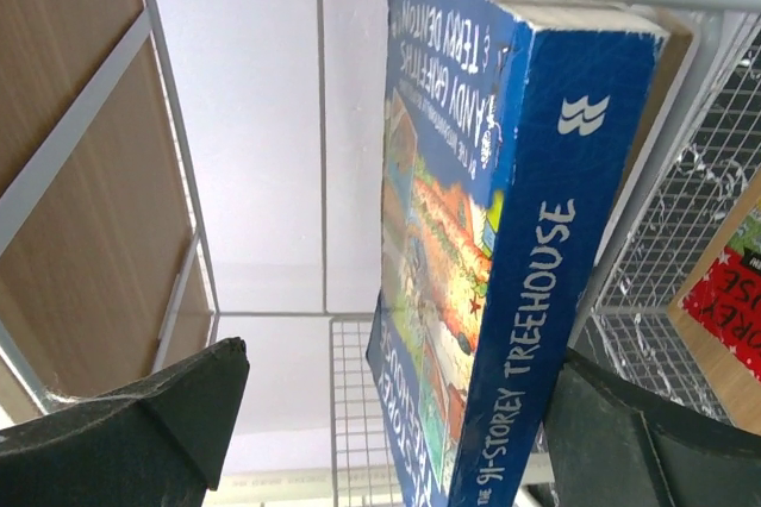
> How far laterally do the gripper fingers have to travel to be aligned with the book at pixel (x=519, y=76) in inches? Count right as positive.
0.9
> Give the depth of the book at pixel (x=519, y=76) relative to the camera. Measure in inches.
3.0
